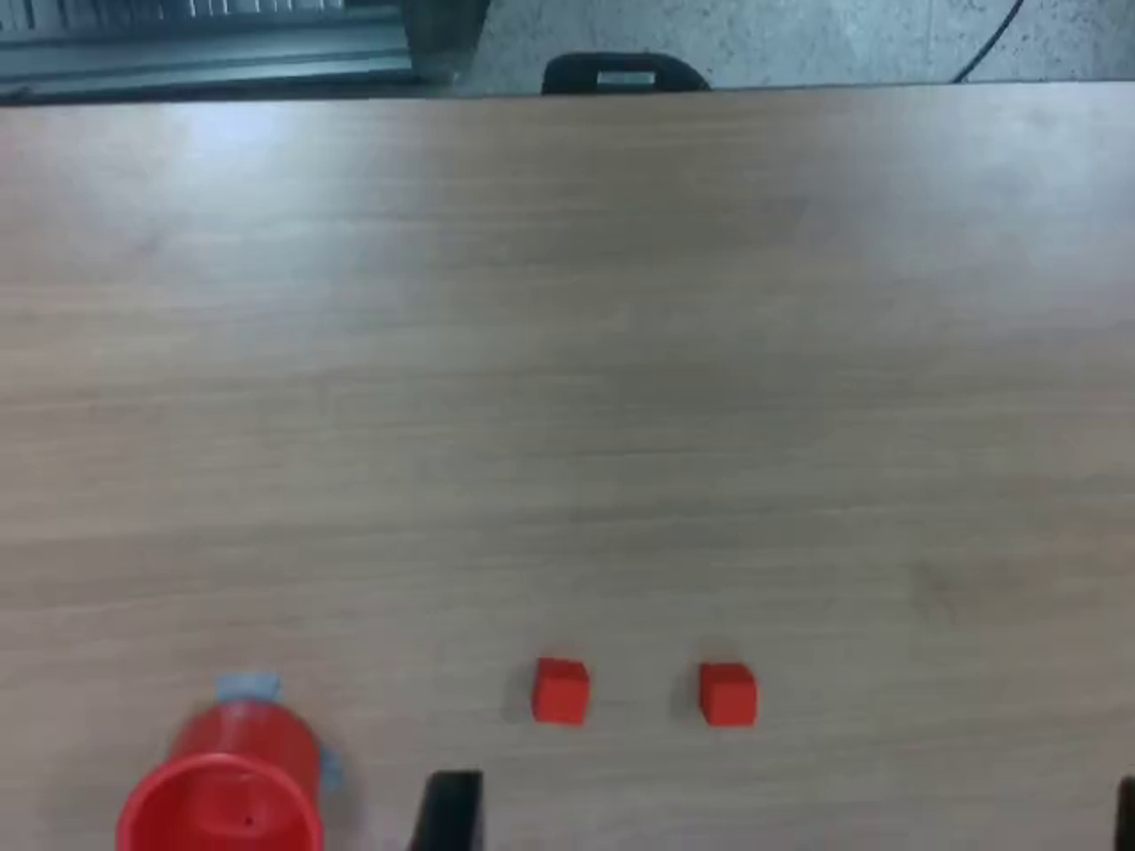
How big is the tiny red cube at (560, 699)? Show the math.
Actual size ≈ 3.2 cm
Opposite edges: (558, 722), (564, 660)
Apparent size = √((564 − 558)² + (722 − 660)²) = 62 px
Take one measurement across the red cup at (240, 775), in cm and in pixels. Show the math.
Actual size ≈ 8.1 cm
Opposite edges: (149, 775), (318, 775)
Apparent size = 318 − 149 = 169 px
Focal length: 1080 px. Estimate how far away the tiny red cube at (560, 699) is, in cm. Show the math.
Depth = focal length × actual size ÷ apparent size = 1080 × 3.2 ÷ 62 = 55.7 cm
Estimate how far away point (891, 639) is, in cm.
61.8
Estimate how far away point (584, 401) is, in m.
0.567
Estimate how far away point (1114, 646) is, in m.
0.637
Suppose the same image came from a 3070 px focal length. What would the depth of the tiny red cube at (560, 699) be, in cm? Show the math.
Depth = focal length × actual size ÷ apparent size = 3070 × 3.2 ÷ 62 = 158.5 cm
